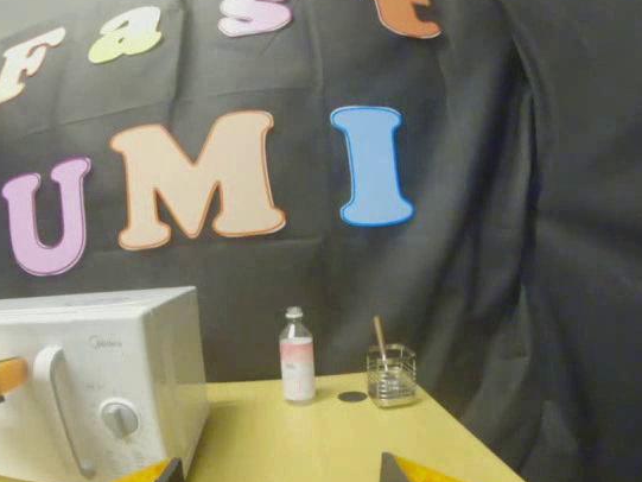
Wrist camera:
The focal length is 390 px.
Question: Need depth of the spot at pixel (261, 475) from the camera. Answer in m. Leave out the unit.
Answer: 0.380

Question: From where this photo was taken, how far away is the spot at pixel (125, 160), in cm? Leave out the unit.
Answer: 76.4

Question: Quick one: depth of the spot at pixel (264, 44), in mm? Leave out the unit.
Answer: 821

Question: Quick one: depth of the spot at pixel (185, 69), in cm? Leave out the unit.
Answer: 80.2

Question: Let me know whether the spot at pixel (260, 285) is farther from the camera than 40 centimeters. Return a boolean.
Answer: True

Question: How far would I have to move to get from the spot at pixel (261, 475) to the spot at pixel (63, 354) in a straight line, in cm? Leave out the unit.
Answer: 28.9

